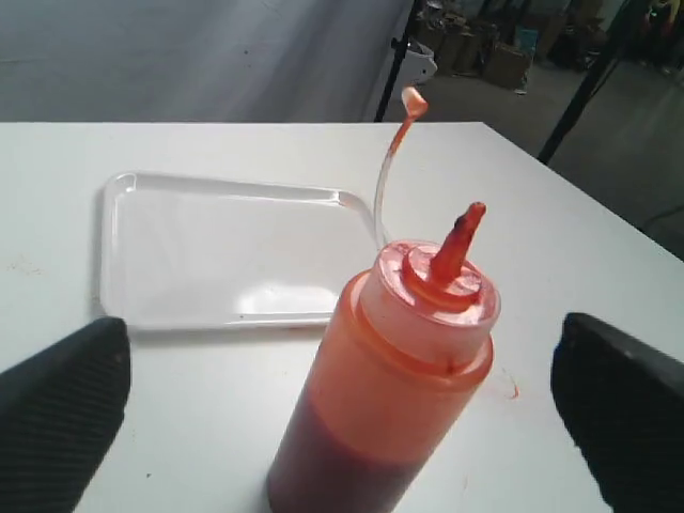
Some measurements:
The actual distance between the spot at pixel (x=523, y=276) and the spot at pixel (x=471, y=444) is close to 24.8cm.
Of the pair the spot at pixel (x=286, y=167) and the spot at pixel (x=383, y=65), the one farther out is the spot at pixel (x=383, y=65).
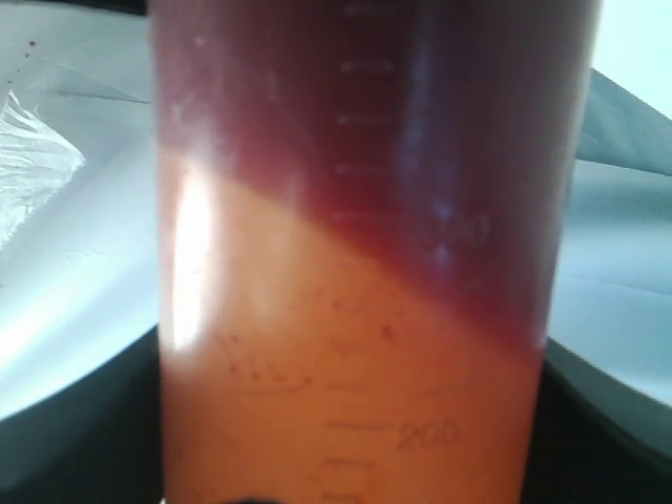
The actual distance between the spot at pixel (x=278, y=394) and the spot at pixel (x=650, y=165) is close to 93.9cm.
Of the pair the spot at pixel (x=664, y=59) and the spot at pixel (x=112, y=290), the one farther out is the spot at pixel (x=112, y=290).
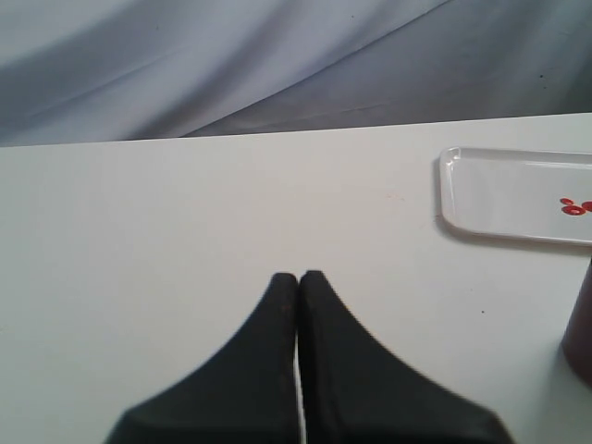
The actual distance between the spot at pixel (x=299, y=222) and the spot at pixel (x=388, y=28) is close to 78.6cm.
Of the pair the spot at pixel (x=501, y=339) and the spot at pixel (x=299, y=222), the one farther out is the spot at pixel (x=299, y=222).
